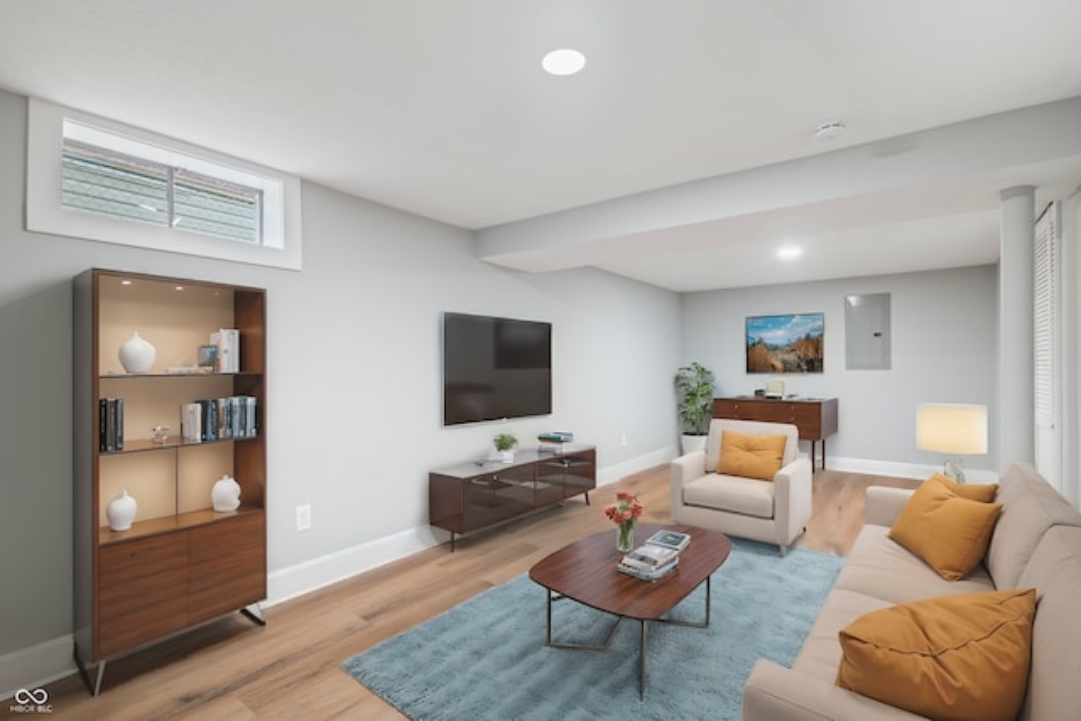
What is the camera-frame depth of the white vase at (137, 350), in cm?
235.2
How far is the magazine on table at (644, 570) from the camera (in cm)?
241.0
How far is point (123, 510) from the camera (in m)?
2.328
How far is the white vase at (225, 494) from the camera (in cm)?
265.6
